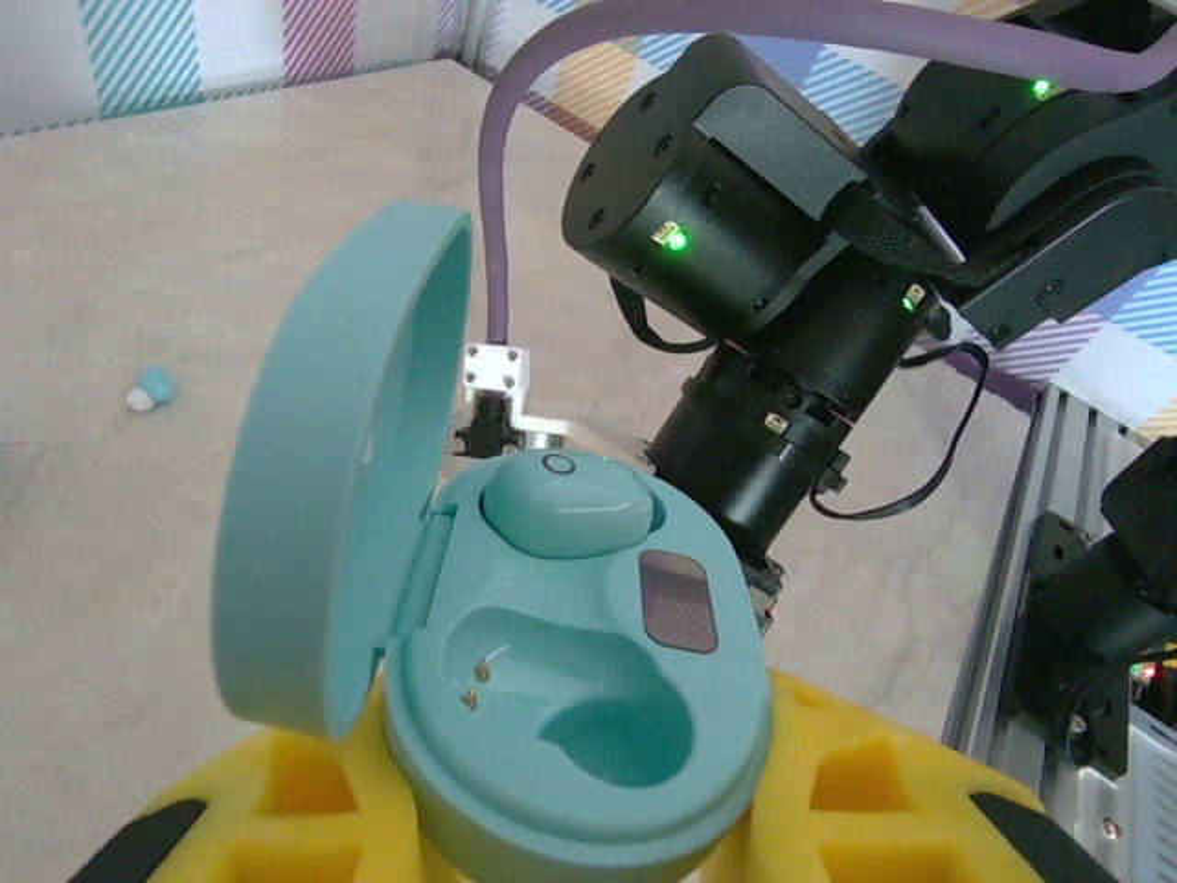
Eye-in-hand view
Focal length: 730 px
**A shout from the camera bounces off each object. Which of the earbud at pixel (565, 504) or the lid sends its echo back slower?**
the earbud

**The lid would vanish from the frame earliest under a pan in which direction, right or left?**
right

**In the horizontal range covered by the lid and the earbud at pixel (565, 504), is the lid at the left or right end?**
left

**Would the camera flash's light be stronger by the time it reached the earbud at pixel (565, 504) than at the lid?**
no

